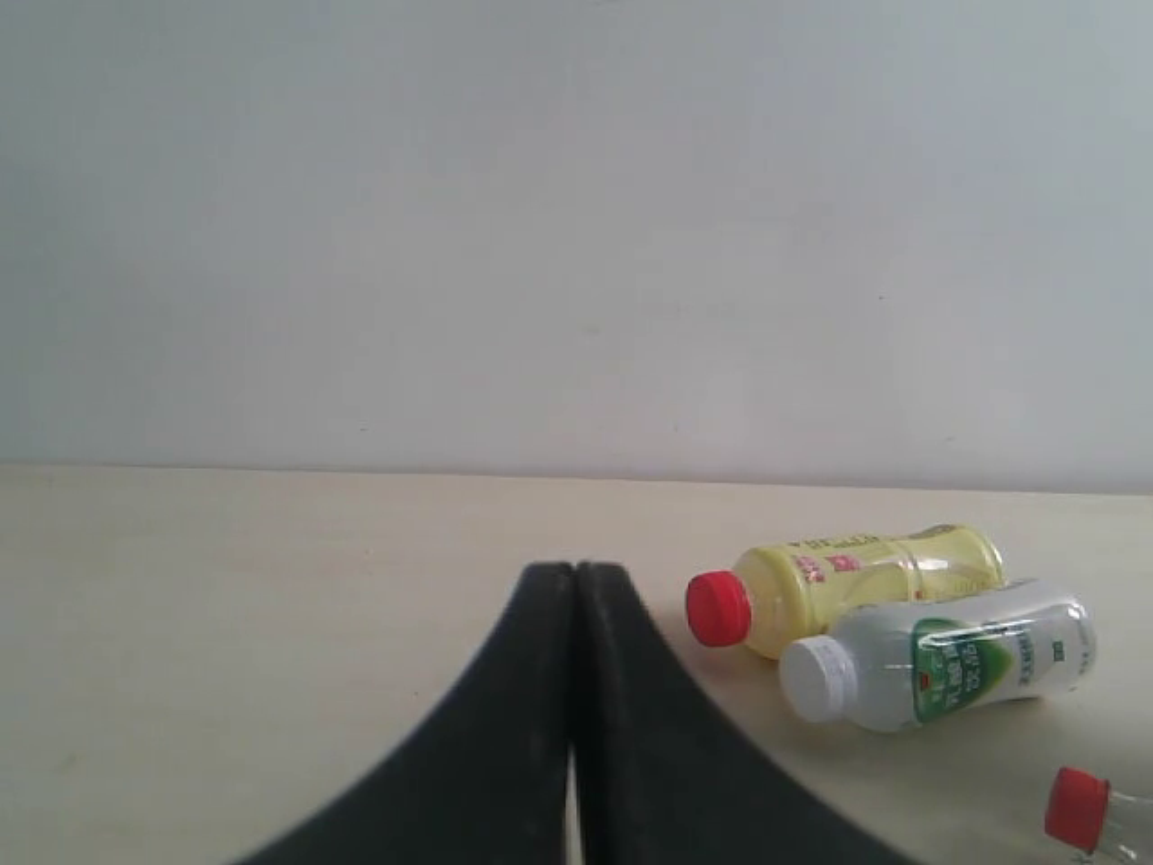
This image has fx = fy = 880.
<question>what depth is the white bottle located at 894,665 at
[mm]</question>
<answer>~436 mm</answer>
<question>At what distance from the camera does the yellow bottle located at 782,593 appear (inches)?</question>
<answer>~19.3 in</answer>
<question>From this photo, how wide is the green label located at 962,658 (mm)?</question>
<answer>~40 mm</answer>
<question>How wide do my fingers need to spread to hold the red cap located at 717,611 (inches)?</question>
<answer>~1.5 in</answer>
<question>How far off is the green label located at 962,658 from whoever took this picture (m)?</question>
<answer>~0.447 m</answer>
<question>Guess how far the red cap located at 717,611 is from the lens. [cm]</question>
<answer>~49.1 cm</answer>
